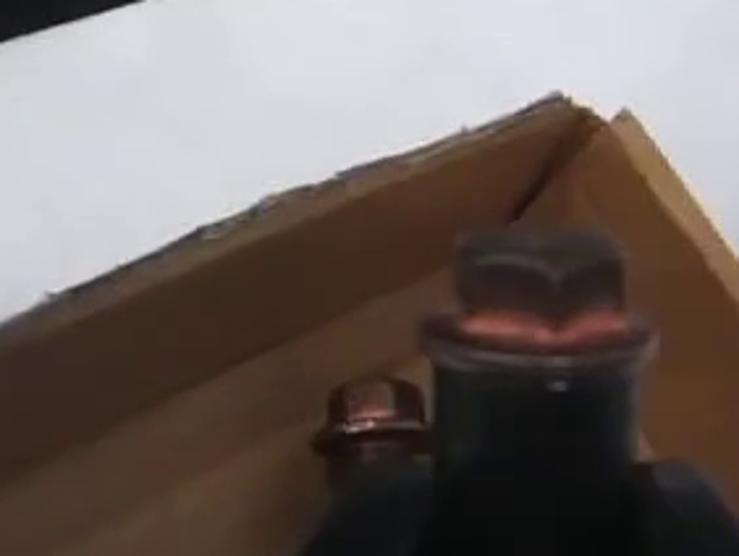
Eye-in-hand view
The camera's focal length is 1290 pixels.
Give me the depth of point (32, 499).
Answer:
20.5cm
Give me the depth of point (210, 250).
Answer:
18.6cm
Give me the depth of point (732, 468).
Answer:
19.9cm
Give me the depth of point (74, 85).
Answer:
23.7cm
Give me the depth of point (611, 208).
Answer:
20.4cm
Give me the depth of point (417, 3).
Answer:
26.1cm
